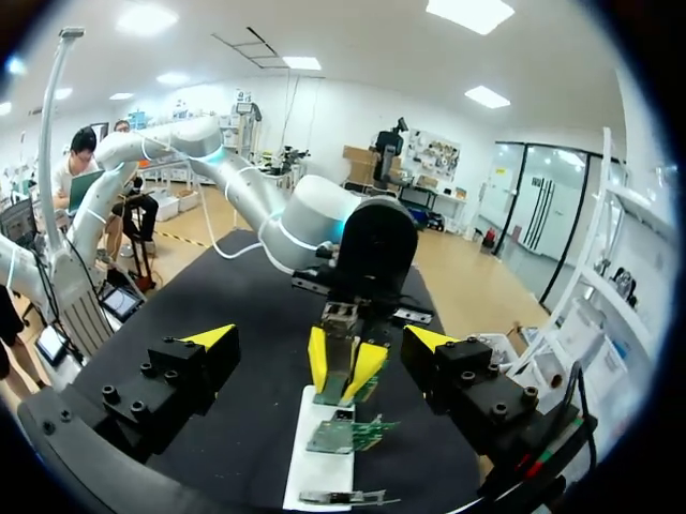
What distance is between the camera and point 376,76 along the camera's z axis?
2.932 m

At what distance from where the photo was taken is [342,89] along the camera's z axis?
338.3 cm

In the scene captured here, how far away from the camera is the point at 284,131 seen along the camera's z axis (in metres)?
3.808

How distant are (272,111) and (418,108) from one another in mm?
2741

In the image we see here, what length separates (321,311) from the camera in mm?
488

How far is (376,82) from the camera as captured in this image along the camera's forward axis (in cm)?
317.6

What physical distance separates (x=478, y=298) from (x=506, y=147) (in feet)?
10.678

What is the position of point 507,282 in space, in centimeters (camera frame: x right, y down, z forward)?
(254.5, 46.5, 245.9)

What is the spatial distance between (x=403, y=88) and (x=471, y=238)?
313.4cm

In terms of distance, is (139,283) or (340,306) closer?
(340,306)

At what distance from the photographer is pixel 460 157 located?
359.6cm

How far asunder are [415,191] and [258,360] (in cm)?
422.2

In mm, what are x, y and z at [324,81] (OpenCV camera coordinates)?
(-77, -3101, 3351)

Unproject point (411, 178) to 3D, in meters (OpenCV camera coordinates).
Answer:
(1.453, -1.257, 3.673)

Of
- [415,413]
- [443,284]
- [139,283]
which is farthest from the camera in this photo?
[443,284]

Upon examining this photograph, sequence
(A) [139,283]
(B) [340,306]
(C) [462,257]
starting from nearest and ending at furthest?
(B) [340,306]
(A) [139,283]
(C) [462,257]

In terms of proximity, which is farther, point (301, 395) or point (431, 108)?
point (431, 108)

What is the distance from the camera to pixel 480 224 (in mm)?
3902

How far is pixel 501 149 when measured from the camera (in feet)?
10.450

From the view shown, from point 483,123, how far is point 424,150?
60.21 inches

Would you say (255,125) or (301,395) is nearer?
(301,395)

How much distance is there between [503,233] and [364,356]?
4.406 metres

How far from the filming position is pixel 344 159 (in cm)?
393.9
